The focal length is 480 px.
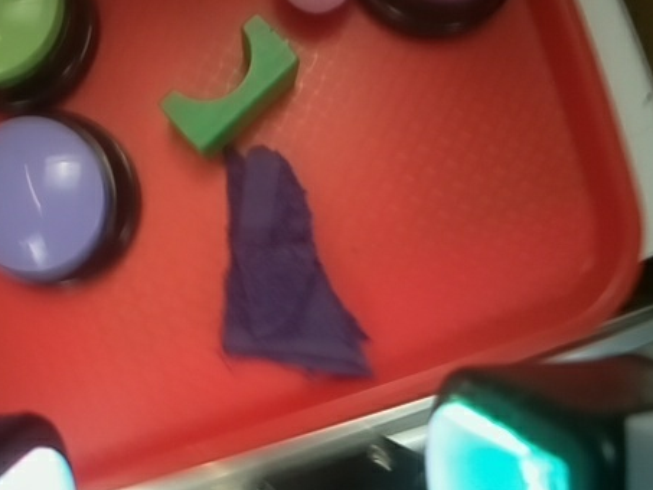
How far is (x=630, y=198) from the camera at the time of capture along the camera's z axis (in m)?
0.258

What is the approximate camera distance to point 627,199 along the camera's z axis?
0.258 m

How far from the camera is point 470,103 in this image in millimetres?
260

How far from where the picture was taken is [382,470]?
0.235 metres

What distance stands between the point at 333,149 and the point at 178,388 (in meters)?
0.152

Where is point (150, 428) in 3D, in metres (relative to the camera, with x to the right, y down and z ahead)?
(-0.095, 0.101, 0.245)

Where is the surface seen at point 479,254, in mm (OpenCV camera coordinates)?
(80, 5, 261)

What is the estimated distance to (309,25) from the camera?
24.9 centimetres

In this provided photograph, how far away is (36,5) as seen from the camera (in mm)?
208

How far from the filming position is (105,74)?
0.786 feet

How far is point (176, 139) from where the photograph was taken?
24.4cm

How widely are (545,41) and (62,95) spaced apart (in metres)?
0.255

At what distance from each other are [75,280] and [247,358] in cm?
10.0

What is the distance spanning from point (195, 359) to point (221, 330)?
22 millimetres

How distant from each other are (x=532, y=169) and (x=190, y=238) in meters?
0.184

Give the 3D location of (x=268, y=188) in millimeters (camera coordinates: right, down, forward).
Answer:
(-27, -28, 232)

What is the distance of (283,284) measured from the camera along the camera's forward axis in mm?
231

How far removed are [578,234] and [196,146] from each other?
205 mm
